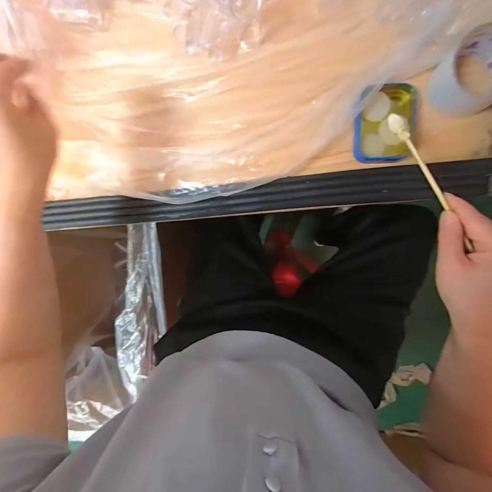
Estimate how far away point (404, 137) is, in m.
0.282
